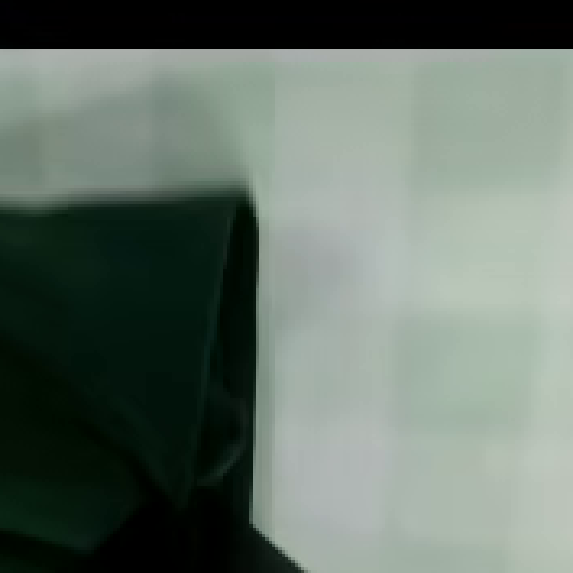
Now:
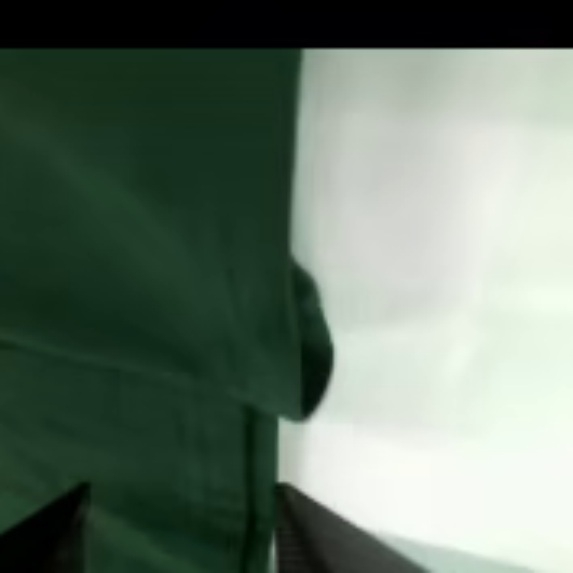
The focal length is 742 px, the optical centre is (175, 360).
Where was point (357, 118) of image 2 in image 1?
[305, 402]
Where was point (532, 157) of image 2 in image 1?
[415, 430]
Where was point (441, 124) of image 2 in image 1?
[358, 408]
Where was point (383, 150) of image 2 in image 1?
[323, 422]
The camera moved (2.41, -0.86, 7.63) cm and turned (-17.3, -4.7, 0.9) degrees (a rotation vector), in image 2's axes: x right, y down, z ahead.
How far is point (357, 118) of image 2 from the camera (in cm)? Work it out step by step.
In image 1: (305, 402)
Lens distortion: small
With the camera's turn undone = (305, 402) rotated by (17.3, 4.7, -0.9) degrees = (373, 170)
Shift in y = 170 − 118 = 52 px
Pixels from centre = 170 − 360 = -190 px
Depth = (focal length × move down − pixels from centre × move ahead) / shift = (742 × (-0.86) − (-190) × 7.63) / 52 = (-638.12 − (-1449.7)) / 52 = 811.58 / 52 = 15.6 cm
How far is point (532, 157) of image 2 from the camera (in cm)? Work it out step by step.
In image 1: (415, 430)
Lens distortion: small
With the camera's turn undone = (415, 430) rotated by (17.3, 4.7, -0.9) degrees = (489, 197)
Shift in x = 489 − 532 = -43 px
Pixels from centre = 489 − 175 = 314 px
Depth = (focal length × move right − pixels from centre × move ahead) / shift = (742 × 2.41 − 314 × 7.63) / (-43) = (1788.22 − 2395.82) / (-43) = -607.6 / (-43) = 14.1 cm
